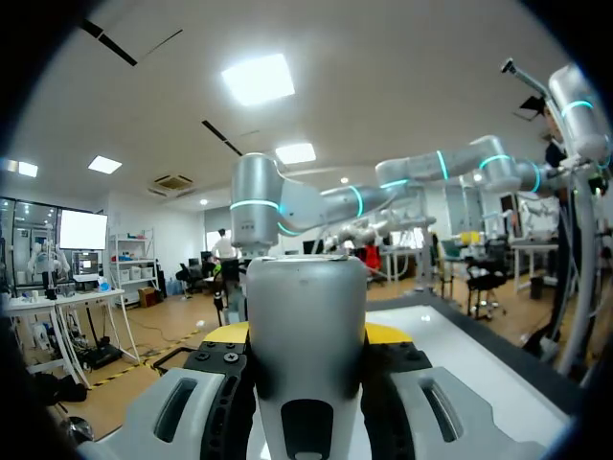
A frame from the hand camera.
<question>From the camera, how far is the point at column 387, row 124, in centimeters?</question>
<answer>245.1 centimeters.</answer>
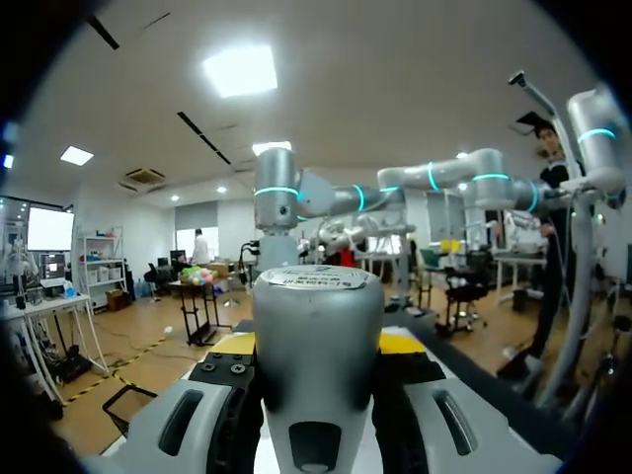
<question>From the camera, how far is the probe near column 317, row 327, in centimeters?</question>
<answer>6.4 centimeters.</answer>
